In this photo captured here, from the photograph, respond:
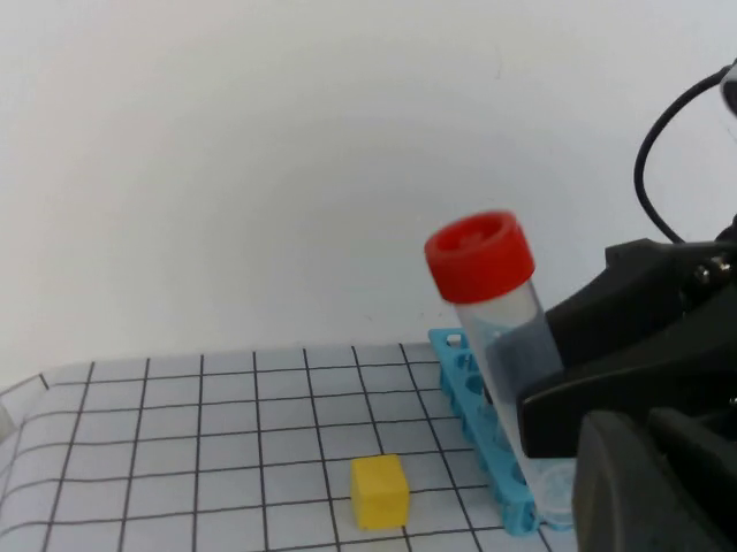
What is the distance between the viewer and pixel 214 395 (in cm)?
65.8

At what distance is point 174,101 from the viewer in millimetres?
589

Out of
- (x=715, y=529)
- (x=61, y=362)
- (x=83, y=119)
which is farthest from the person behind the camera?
(x=61, y=362)

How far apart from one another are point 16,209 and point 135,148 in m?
0.115

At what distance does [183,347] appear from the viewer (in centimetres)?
70.4

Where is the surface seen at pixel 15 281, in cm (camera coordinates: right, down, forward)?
(-32.0, -0.3, 63.7)

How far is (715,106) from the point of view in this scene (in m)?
0.678

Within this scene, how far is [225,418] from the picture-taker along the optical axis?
0.630 m

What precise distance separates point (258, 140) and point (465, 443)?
32.3 cm

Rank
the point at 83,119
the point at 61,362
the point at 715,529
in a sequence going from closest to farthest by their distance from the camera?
1. the point at 715,529
2. the point at 83,119
3. the point at 61,362

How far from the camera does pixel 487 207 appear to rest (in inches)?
27.05

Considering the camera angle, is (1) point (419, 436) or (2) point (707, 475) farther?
(1) point (419, 436)

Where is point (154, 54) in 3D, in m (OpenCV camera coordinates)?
(-0.174, -0.186, 0.569)

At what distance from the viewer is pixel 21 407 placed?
2.155 feet

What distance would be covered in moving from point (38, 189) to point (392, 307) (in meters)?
0.346

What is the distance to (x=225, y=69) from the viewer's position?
1.918 feet

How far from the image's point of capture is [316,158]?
2.084ft

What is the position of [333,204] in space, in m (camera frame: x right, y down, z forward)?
(-0.036, -0.076, 0.660)

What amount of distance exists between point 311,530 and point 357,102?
358mm

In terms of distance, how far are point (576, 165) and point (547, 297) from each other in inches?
5.80

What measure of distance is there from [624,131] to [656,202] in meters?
0.089

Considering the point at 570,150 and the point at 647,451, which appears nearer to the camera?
the point at 647,451

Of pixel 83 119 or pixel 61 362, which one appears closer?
pixel 83 119
